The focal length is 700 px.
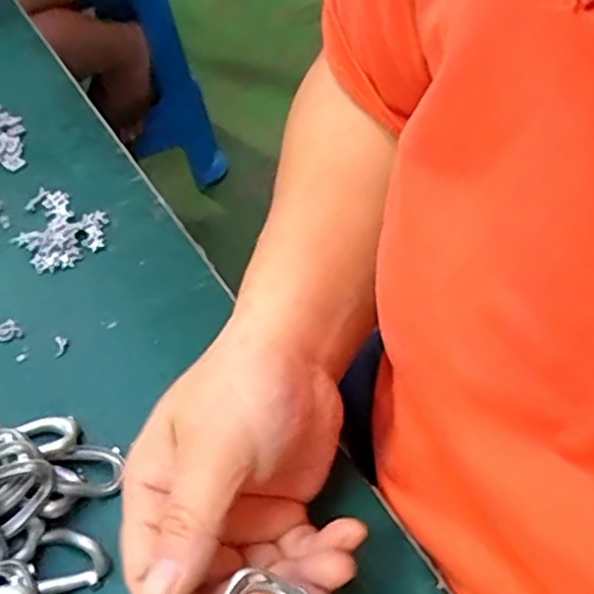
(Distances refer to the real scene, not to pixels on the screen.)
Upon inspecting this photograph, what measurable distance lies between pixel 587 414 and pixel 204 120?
51.37 inches

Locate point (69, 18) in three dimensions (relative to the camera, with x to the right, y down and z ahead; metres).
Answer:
(-0.334, -0.394, 1.070)

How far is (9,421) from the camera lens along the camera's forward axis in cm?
32.8

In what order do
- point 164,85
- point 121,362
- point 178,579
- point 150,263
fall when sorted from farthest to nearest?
point 164,85, point 150,263, point 121,362, point 178,579

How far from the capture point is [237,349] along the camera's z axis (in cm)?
24.9

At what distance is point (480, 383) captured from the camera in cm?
22.2

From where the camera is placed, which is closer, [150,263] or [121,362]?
[121,362]

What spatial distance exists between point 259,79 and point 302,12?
0.213 metres

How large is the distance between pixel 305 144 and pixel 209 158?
1.136 m

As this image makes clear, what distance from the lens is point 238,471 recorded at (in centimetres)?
22.2

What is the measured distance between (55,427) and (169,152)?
1.122 m

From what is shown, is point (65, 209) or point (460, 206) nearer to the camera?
point (460, 206)

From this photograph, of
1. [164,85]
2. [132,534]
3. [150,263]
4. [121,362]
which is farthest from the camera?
[164,85]

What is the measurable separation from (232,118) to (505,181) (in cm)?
147.5

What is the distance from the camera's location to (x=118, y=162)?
0.455m

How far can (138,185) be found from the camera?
0.439m

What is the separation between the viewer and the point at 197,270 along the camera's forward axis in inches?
15.48

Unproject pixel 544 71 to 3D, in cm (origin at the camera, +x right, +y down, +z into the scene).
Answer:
(6.1, -5.5, 19.2)

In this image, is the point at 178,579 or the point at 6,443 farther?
the point at 6,443

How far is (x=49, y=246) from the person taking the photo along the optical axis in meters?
0.404

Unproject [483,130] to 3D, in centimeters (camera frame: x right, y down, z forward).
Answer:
(5.1, -4.4, 20.9)

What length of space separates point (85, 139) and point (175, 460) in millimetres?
307

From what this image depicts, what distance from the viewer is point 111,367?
1.155 ft
